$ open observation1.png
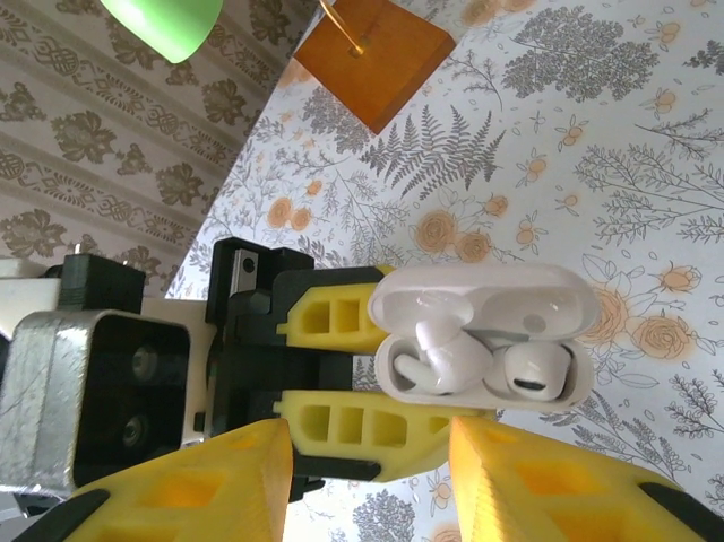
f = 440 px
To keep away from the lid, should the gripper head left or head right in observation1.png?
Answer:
left
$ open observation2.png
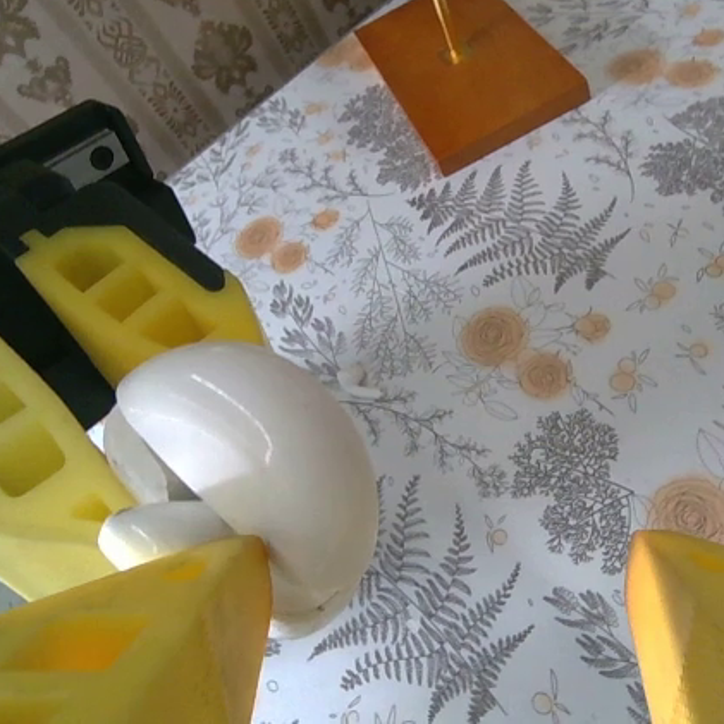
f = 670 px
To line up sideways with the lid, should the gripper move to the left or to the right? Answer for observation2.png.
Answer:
left
